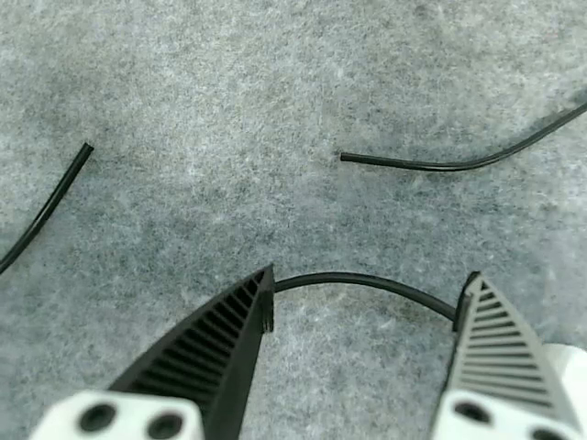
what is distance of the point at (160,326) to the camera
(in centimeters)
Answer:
17.2
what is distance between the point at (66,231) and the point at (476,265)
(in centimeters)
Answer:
17.3
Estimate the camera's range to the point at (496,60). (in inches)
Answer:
7.2
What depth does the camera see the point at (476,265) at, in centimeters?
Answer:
16.4
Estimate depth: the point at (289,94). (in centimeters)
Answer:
18.7
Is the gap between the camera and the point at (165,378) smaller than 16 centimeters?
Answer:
yes
